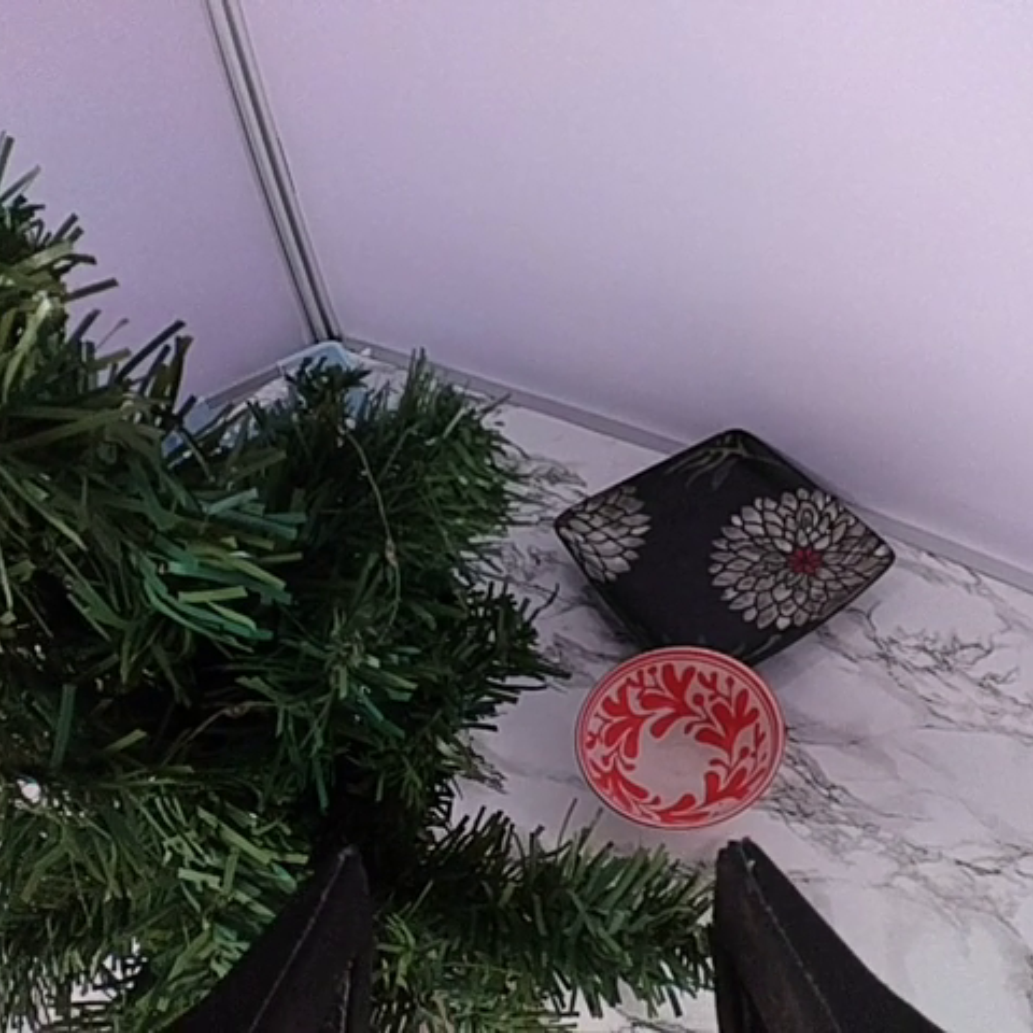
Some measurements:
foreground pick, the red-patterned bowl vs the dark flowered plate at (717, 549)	the red-patterned bowl
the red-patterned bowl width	11.5 centimeters
